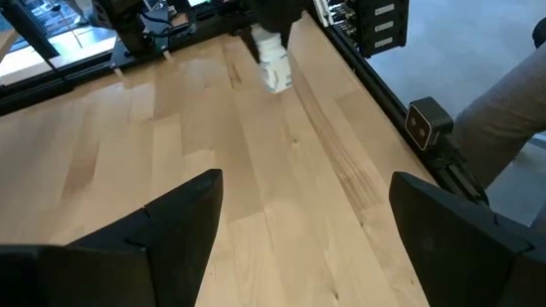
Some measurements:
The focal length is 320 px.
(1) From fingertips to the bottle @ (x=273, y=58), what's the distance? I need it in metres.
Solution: 0.347 m
